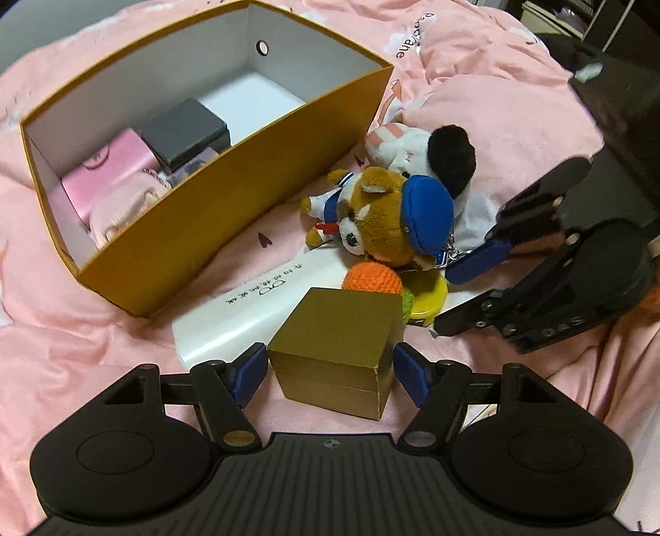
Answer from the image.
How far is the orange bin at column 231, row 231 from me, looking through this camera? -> around 242 mm
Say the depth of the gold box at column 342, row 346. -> around 129 mm
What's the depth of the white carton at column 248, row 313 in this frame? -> around 197 mm
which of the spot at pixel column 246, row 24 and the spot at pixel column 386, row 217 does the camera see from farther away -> the spot at pixel column 246, row 24
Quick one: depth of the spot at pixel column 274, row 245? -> around 258 mm
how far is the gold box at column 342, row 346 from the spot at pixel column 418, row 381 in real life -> around 37 mm
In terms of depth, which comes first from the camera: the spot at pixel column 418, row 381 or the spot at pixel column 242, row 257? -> the spot at pixel column 418, row 381
